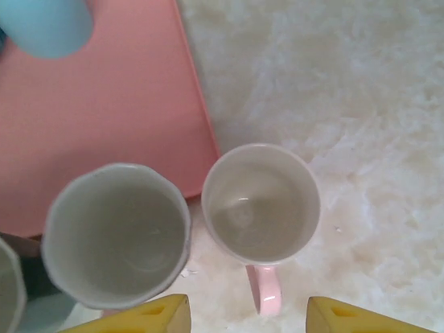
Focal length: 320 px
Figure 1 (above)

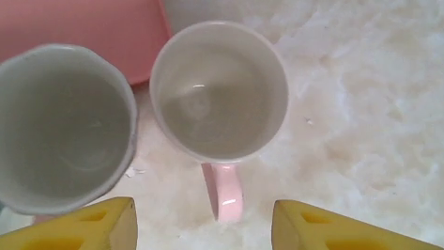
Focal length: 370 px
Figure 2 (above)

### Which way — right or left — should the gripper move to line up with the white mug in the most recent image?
left

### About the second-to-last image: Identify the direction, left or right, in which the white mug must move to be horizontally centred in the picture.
right

